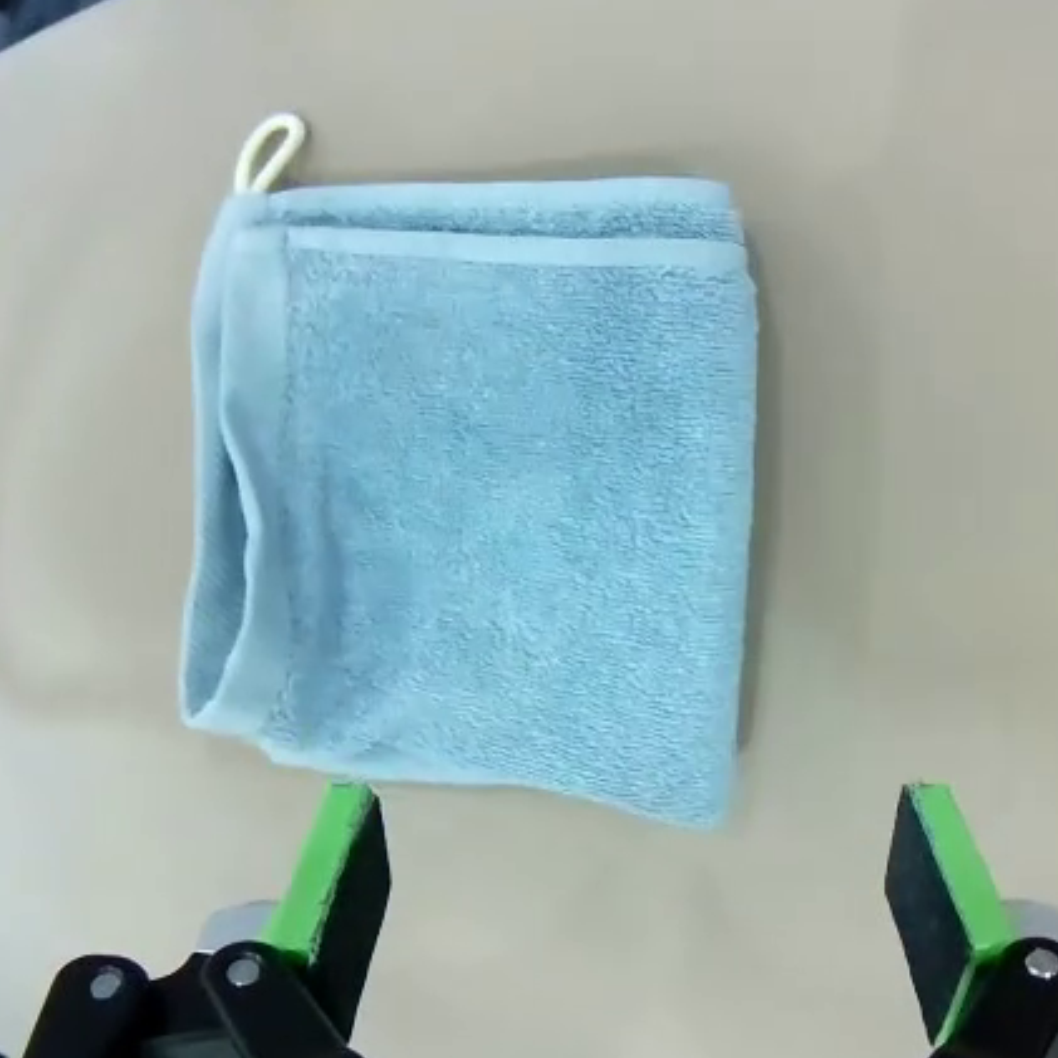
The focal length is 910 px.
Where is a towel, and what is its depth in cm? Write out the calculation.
Pixel: (476, 405)
Edges: (461, 781), (478, 183)
Size in the image = √((478 - 461)² + (781 - 183)²) = 598 px
Real size ≈ 18.7 cm
Distance = focal length × real size / size in the image = 910 × 18.7 / 598 = 28.5 cm
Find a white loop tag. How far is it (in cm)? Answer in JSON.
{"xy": [275, 124], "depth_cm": 26.2}
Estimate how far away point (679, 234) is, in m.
0.233
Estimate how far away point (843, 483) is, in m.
0.253
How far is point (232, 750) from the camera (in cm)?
33.6
